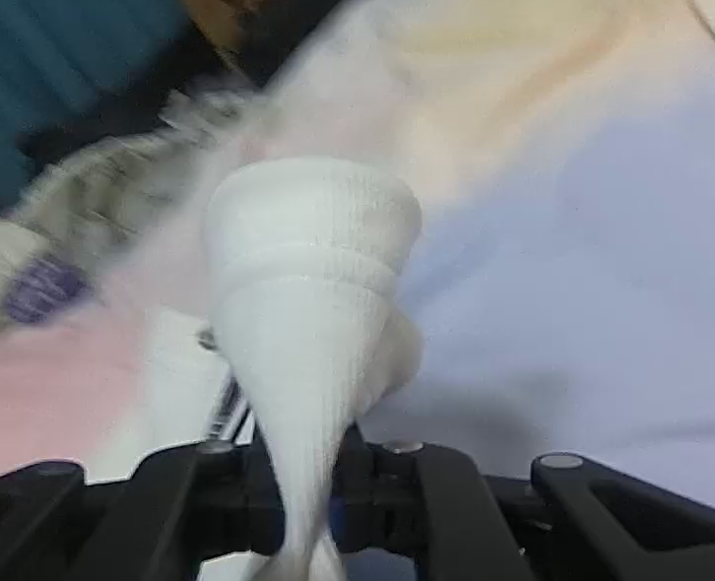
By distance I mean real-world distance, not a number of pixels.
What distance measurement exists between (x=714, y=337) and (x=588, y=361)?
0.041m

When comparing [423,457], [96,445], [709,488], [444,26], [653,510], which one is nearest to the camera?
[653,510]

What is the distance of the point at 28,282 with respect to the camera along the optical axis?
77.2 centimetres

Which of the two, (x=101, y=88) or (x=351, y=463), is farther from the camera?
(x=101, y=88)

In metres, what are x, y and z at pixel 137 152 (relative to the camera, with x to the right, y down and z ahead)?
(-0.278, -0.175, 0.887)

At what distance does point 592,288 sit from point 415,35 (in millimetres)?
279

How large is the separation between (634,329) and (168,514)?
178 mm

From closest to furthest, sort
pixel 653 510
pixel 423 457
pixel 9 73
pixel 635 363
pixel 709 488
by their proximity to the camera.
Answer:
pixel 653 510
pixel 423 457
pixel 709 488
pixel 635 363
pixel 9 73

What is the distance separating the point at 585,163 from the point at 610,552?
234mm

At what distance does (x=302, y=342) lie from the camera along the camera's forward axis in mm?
113

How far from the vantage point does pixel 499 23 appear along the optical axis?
403 mm

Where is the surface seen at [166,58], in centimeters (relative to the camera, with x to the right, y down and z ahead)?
(-34.9, -42.8, 127.2)

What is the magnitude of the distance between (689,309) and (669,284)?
0.045 feet

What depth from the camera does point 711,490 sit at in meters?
0.169

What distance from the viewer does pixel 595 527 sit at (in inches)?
2.86

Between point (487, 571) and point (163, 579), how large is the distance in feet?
0.105

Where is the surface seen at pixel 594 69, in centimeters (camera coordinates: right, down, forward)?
(10.9, -9.8, 30.9)

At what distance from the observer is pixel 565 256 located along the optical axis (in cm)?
25.7

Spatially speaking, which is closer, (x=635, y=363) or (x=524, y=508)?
(x=524, y=508)

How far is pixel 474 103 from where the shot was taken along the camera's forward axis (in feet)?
1.123

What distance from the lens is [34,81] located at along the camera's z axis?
3.881 ft

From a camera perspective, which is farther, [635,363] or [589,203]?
[589,203]

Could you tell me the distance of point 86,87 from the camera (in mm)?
1233
